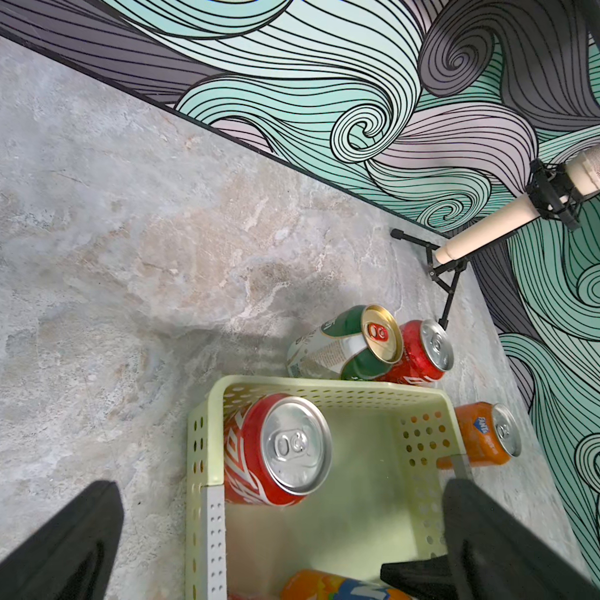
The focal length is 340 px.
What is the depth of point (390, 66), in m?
0.460
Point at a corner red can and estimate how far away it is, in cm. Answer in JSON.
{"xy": [278, 446], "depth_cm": 20.3}
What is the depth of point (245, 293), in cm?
38.2
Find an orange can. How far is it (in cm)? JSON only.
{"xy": [488, 426], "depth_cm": 36.1}
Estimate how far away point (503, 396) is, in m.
0.647
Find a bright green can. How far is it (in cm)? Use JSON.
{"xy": [352, 348], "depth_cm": 30.0}
